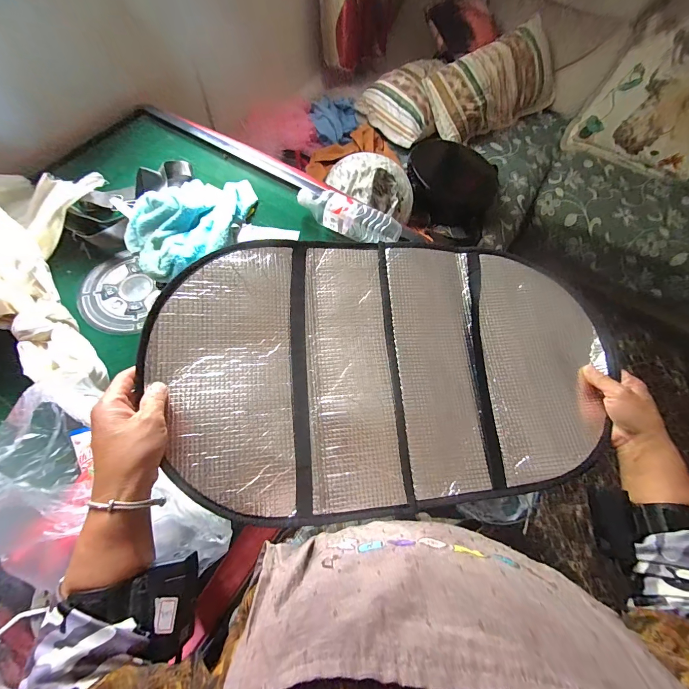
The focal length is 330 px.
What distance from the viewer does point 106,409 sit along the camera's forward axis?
29.3cm

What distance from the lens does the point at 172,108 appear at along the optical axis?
0.96m

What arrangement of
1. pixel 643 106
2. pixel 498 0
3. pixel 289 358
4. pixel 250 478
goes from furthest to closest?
pixel 498 0
pixel 643 106
pixel 289 358
pixel 250 478

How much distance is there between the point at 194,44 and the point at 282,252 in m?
0.94

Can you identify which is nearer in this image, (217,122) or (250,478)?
(250,478)

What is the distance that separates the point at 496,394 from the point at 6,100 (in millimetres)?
1083

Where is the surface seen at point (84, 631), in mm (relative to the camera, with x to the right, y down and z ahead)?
(-181, 201, 229)

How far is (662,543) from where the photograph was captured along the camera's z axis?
0.31m

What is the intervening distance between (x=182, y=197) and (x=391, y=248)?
1.427 ft

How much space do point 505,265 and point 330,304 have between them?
267 millimetres

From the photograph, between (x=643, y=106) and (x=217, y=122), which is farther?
(x=643, y=106)

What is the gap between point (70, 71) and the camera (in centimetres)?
73.1

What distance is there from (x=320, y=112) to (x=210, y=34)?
0.45 m

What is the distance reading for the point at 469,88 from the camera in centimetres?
131.1

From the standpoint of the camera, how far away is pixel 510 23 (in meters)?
1.54

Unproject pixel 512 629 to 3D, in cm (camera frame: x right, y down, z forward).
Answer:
(9.0, 15.2, 17.4)

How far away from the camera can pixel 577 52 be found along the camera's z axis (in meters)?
1.45

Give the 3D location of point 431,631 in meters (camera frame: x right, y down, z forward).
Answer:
(0.047, 0.156, 0.177)

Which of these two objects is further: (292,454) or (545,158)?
(545,158)

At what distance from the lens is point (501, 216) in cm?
117.0

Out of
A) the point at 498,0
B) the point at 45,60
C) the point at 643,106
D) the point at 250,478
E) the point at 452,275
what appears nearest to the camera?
the point at 250,478

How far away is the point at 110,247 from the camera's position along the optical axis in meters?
0.63

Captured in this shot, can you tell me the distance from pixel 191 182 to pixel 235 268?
457mm
